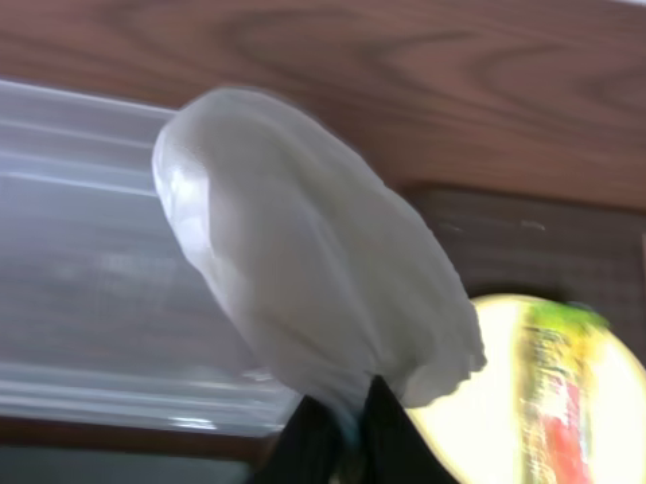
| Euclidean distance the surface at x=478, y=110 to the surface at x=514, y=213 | 9.0 cm |
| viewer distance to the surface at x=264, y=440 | 26.1 cm |
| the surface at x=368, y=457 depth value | 6.1 cm |
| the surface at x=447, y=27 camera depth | 35.9 cm |
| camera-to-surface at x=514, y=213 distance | 31.0 cm |
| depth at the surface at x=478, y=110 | 34.0 cm |
